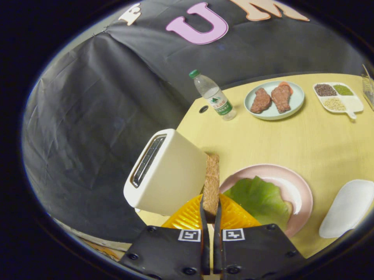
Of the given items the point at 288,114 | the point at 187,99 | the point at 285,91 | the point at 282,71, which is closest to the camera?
the point at 288,114

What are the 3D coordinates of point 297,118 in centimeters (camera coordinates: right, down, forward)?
(28.6, -7.2, 23.7)

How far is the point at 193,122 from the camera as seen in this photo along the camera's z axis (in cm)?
60.8

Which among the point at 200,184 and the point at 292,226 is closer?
the point at 292,226

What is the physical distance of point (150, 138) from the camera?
79.6 cm

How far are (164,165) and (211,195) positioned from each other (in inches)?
6.46

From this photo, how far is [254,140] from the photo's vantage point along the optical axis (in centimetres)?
30.5

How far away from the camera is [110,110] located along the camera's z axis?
65.5cm

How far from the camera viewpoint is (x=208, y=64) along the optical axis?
1.847 ft

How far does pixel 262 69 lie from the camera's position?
43.8 centimetres

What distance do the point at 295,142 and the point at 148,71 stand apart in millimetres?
893

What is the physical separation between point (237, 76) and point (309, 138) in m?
0.525

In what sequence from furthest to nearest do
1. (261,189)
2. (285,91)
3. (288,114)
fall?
(285,91)
(288,114)
(261,189)

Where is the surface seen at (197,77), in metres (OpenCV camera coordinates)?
(0.022, -0.215, 0.340)

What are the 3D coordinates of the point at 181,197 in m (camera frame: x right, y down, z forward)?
(-0.019, 0.152, 0.271)

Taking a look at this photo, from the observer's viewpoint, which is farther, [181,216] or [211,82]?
[211,82]

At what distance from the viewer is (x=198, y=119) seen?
0.596 meters

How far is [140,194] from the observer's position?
0.715 ft

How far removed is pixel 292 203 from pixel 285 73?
599mm

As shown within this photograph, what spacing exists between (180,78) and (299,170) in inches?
31.26

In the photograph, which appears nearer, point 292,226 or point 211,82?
point 292,226

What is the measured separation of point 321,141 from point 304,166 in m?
0.085

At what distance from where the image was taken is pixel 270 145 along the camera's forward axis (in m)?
0.260
